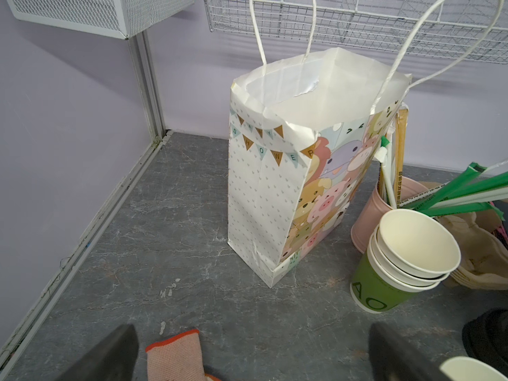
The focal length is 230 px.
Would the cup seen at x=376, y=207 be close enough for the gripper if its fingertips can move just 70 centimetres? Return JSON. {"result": true}
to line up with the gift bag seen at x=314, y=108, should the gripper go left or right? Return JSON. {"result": "right"}
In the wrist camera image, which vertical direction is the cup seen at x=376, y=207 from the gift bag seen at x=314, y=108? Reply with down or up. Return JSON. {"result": "down"}
